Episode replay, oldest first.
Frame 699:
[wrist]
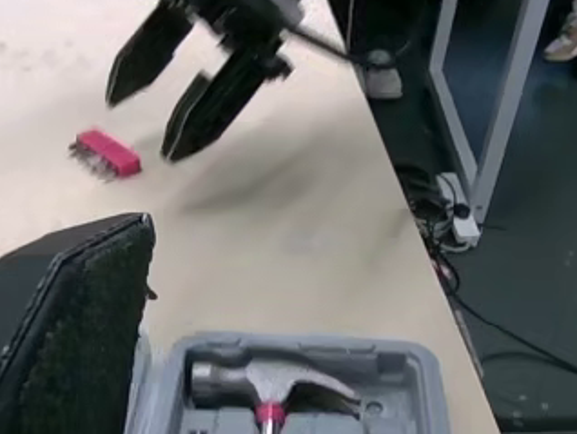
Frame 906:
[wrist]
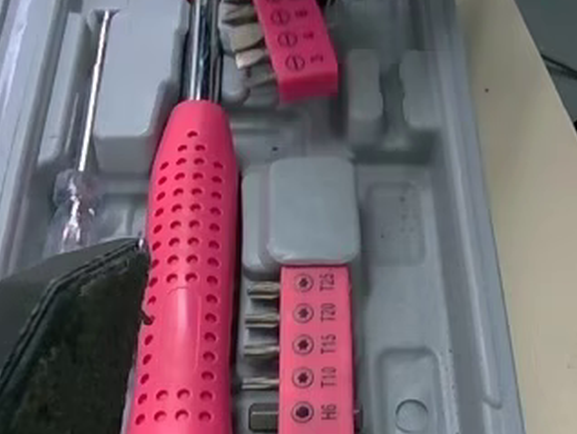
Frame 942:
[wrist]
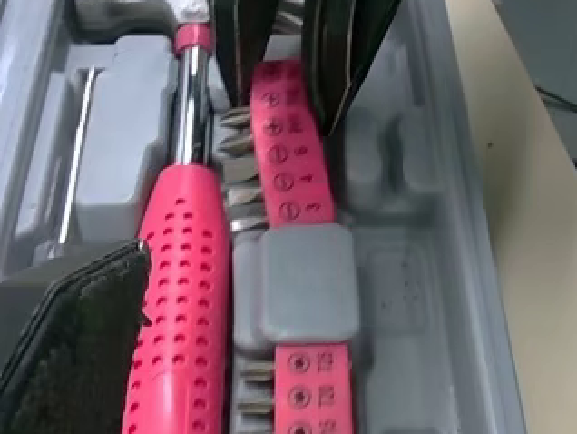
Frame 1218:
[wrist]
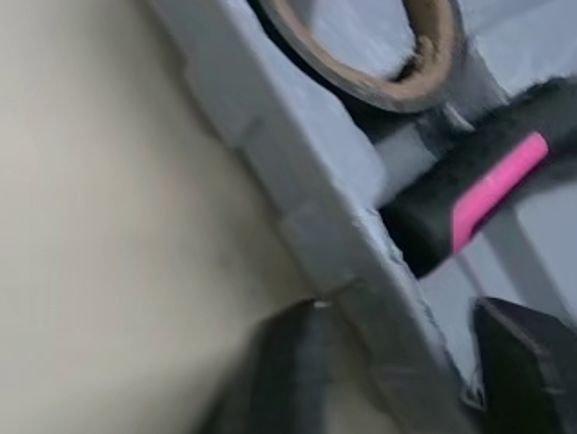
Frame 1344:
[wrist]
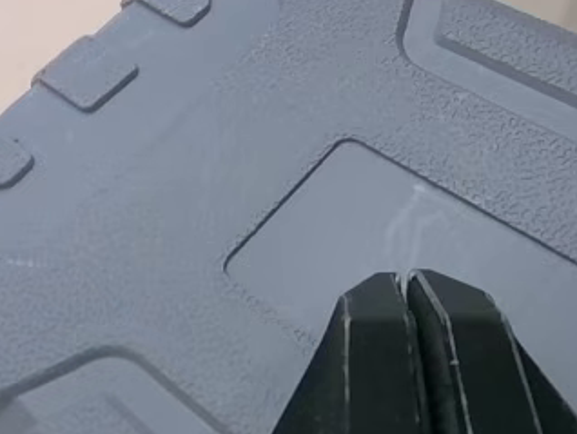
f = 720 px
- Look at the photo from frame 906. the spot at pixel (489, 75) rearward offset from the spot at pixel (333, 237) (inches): 3.1
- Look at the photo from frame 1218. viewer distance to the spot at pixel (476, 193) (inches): 4.3
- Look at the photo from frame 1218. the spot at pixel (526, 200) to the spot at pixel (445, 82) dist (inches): 1.0
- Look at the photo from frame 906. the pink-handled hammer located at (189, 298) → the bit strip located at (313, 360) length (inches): 1.2
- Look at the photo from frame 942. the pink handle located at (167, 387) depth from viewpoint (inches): 5.6
